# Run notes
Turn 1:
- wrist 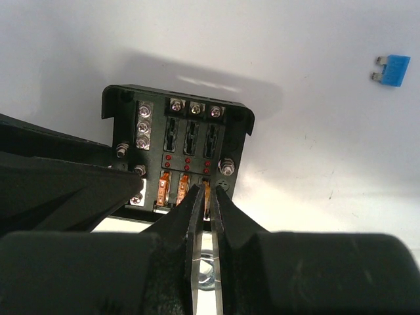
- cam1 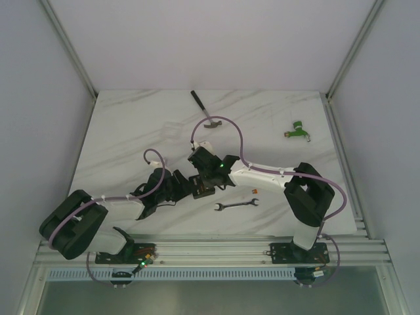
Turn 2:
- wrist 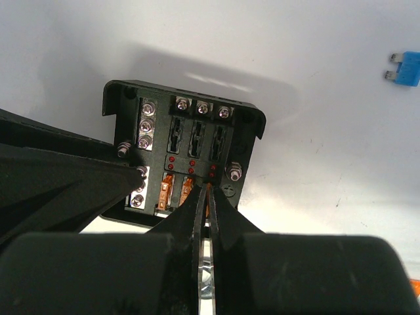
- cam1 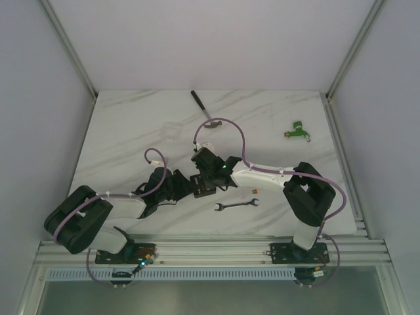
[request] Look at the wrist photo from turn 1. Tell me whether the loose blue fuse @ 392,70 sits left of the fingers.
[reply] No
